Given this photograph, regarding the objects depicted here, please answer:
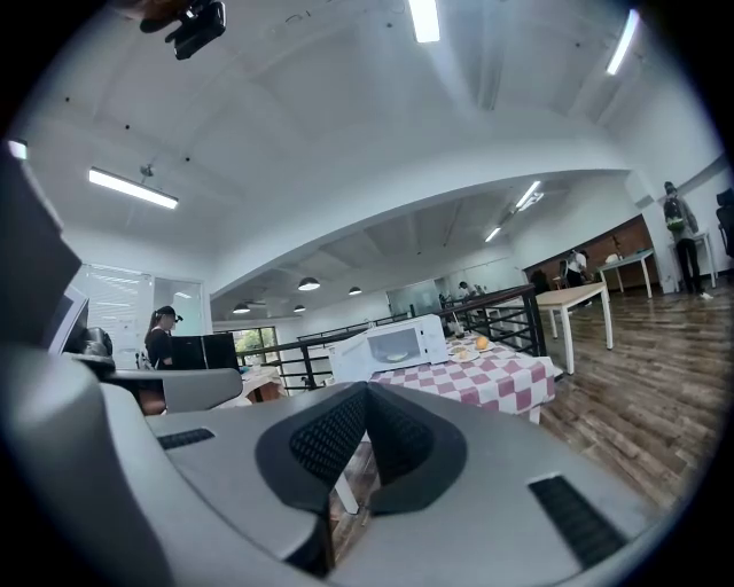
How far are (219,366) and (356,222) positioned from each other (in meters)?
2.098

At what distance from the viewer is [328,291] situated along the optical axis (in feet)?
20.949

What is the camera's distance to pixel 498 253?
4.972 metres

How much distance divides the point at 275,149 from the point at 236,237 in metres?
1.595

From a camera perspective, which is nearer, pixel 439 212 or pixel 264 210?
pixel 264 210

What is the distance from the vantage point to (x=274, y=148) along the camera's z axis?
1891mm

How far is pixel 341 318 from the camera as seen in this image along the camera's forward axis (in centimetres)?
614.2

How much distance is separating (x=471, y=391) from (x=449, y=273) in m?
5.566

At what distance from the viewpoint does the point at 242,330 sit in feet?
17.769

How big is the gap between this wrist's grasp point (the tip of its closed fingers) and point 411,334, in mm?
910

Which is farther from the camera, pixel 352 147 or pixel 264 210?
pixel 264 210

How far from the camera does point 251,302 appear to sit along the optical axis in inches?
202.83

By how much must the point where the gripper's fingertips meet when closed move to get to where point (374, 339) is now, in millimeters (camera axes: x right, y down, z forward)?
(61, 217, 891)

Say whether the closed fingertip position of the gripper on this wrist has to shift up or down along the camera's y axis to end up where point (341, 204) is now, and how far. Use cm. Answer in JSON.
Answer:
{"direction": "up", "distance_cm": 113.3}

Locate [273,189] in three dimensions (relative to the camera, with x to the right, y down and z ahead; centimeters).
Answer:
(-147.8, -168.6, 235.1)

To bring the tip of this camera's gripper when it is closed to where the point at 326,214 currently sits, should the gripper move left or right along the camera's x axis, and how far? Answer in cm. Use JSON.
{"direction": "left", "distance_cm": 47.0}

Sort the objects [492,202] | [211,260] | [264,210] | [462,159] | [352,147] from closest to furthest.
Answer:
1. [462,159]
2. [352,147]
3. [264,210]
4. [211,260]
5. [492,202]

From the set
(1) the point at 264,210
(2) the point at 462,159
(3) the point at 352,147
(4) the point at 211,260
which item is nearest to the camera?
(2) the point at 462,159

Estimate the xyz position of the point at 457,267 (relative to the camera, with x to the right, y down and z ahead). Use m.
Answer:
(3.056, -0.883, 5.334)

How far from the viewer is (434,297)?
5374 millimetres

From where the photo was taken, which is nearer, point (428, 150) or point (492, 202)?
point (428, 150)

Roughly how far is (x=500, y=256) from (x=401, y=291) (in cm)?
367.0

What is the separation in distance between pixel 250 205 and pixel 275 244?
118.2cm

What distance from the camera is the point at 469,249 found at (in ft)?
17.318

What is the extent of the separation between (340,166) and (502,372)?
263.9cm

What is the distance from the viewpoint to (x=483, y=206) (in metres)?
3.914

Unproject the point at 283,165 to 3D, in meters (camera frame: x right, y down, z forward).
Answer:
(-1.293, -2.045, 2.228)
